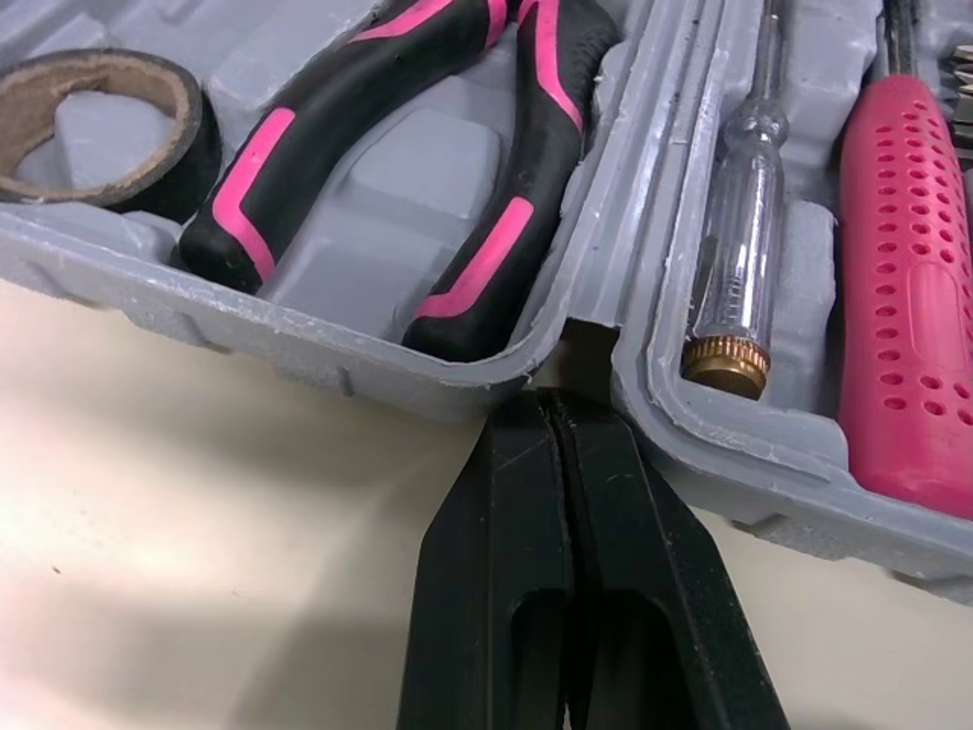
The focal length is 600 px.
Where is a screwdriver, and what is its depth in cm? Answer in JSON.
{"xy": [727, 353], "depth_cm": 9.1}
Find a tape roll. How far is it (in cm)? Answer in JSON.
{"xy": [171, 183], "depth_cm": 10.5}
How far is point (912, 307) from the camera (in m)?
0.096
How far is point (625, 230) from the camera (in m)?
0.100
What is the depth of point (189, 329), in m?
0.095
